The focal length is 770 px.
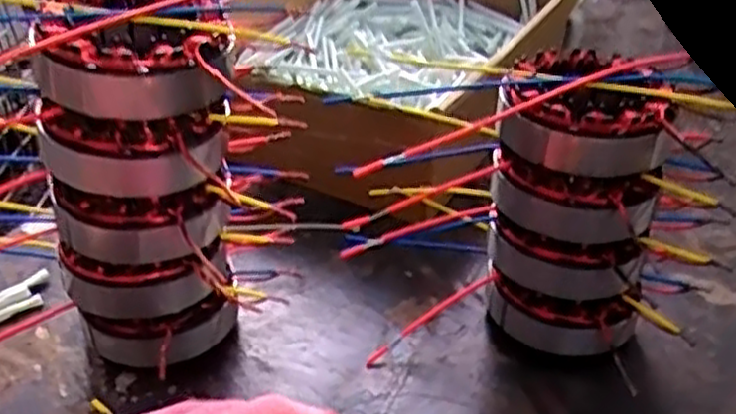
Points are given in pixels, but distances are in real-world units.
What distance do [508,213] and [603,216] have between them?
0.051 meters

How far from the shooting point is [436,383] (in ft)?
1.390

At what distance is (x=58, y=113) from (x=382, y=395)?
0.217 meters

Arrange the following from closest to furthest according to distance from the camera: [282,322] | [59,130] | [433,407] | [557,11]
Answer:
[59,130], [433,407], [282,322], [557,11]

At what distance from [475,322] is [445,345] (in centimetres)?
2.9

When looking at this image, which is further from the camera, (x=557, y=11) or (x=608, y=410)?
(x=557, y=11)

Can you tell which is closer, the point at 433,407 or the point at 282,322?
the point at 433,407

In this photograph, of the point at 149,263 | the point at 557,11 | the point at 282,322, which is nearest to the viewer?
the point at 149,263

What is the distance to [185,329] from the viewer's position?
405 millimetres

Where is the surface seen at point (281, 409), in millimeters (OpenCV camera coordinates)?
(-35, 83, 315)

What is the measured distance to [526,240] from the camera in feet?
1.347

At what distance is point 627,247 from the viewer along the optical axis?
0.404m

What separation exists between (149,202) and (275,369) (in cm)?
13.2

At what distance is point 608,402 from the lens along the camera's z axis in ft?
1.346

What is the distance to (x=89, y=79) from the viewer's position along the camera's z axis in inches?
12.49

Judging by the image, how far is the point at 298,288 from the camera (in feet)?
1.589

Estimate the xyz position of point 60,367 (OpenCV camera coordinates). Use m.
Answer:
(-0.171, 0.089, 0.425)

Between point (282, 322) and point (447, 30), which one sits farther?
point (447, 30)

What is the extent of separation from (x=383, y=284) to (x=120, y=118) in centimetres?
21.7

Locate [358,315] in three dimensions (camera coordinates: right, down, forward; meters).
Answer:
(-0.006, 0.065, 0.465)

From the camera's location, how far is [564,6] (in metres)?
0.693

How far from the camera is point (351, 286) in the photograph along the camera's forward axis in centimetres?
48.7

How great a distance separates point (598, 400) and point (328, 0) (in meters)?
0.490
